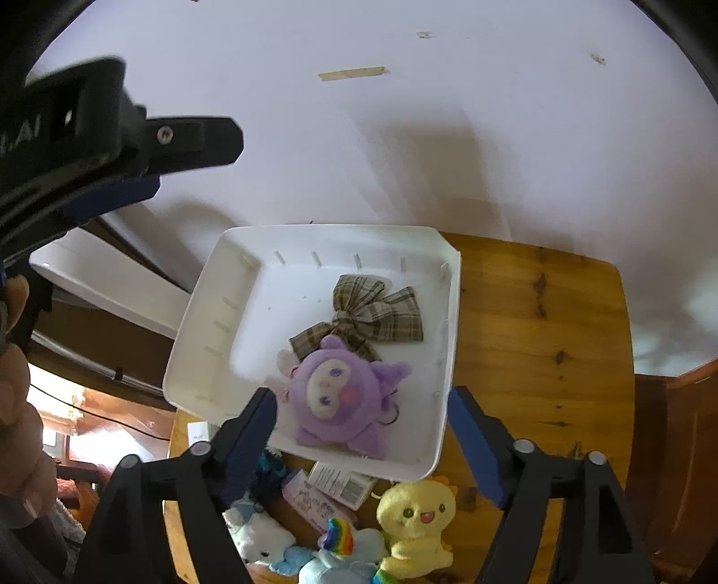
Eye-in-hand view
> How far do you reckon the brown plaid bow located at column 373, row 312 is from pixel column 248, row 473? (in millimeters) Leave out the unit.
259
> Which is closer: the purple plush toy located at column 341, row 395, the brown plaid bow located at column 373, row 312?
purple plush toy
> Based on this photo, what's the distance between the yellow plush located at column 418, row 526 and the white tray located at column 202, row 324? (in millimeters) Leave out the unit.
341
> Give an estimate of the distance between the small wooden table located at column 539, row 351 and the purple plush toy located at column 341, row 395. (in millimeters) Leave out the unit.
233
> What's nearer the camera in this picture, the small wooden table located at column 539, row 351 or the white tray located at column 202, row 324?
small wooden table
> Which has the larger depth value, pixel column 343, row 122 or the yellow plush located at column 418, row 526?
pixel column 343, row 122
